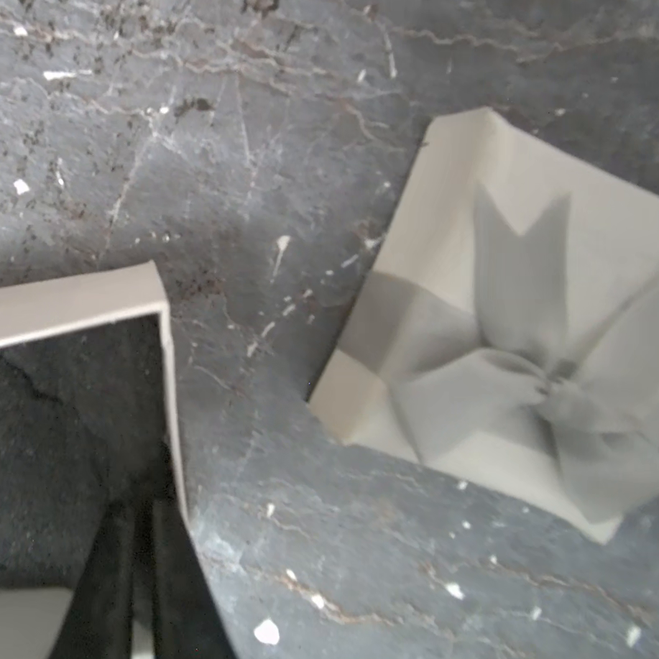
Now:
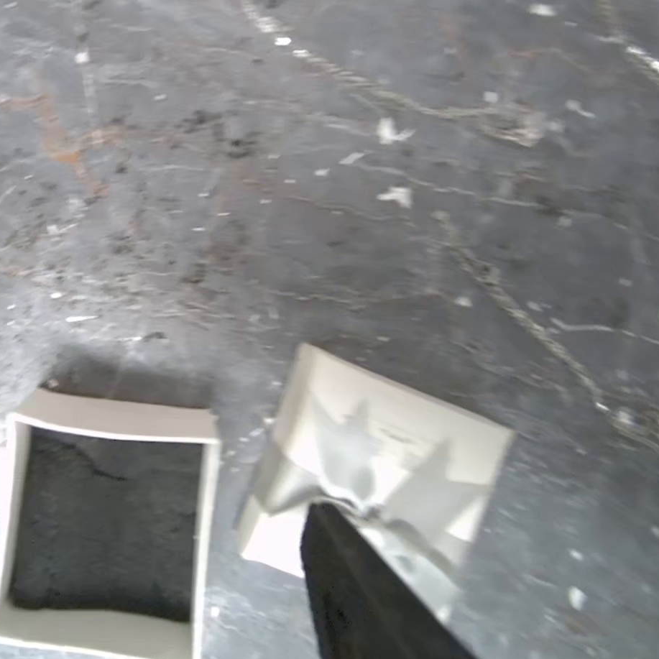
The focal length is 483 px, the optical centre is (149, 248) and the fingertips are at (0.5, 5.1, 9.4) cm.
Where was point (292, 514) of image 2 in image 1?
[437, 376]
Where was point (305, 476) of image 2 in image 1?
[454, 318]
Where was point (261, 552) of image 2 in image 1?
[366, 434]
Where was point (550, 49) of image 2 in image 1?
out of view
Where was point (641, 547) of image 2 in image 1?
out of view
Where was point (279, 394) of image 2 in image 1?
[390, 202]
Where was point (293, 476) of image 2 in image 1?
[431, 319]
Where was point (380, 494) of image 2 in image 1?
[573, 341]
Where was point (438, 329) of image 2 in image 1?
[645, 97]
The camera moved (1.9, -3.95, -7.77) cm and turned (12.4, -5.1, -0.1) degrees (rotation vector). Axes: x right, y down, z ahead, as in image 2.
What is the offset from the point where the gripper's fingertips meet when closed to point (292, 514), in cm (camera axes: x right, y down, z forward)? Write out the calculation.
In image 1: (437, 376)
Lens distortion: small
With the camera's turn undone = (437, 376) rotated by (-12.4, 5.1, 0.1) degrees = (529, 510)
Shift in x = 529 - 292 = 237 px
Pixels from centre = 529 - 149 = 380 px
Depth = (focal length * move right - pixels from centre * move ahead) / shift = (483 * 1.9 - 380 * (-7.77)) / 237 = (917.7 - (-2952.6)) / 237 = 3870.3 / 237 = 16.3 cm
Right of the camera ~ 4.9 cm
Down from the camera ~ 8.4 cm
Offset = (right, down, depth) - fingertips = (4.9, 8.4, 16.3) - (0.5, 5.1, 9.4) = (4.4, 3.3, 6.9) cm
Is that point where the fingertips would close? no
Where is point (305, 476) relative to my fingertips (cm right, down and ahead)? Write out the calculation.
In image 1: (454, 318)
Lens distortion: small
With the camera's turn undone = (454, 318) rotated by (-12.4, 5.1, 0.1) degrees = (539, 439)
Shift in x = 539 - 305 = 234 px
Pixels from centre = 539 - 149 = 390 px
Depth = (focal length * move right - pixels from centre * move ahead) / shift = (483 * 1.9 - 390 * (-7.77)) / 234 = (917.7 - (-3030.3)) / 234 = 3948 / 234 = 16.9 cm
Right of the camera ~ 5.5 cm
Down from the camera ~ 7.5 cm
Offset = (right, down, depth) - fingertips = (5.5, 7.5, 16.9) - (0.5, 5.1, 9.4) = (5.0, 2.4, 7.5) cm
Is that point where the fingertips would close? no
